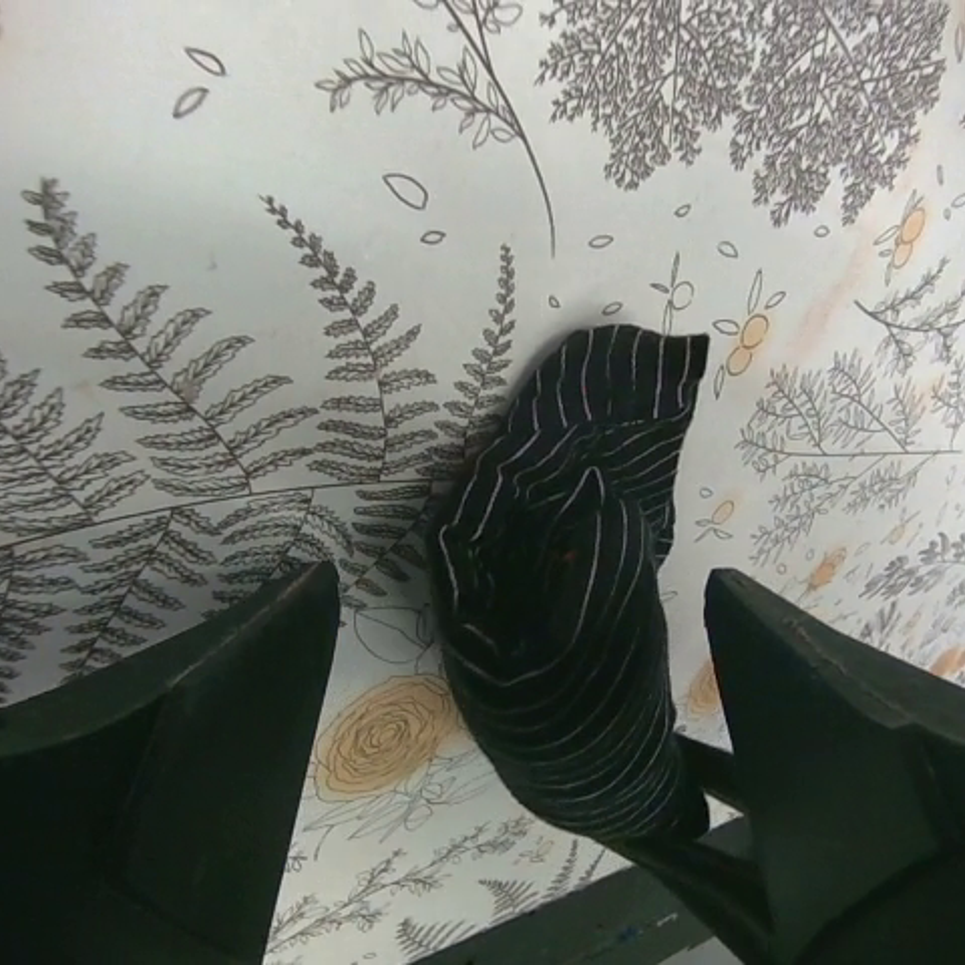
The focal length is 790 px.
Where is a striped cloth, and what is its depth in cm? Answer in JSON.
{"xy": [553, 541], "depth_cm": 14.5}
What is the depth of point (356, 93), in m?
0.112
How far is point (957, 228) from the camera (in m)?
0.228
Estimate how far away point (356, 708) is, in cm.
18.1
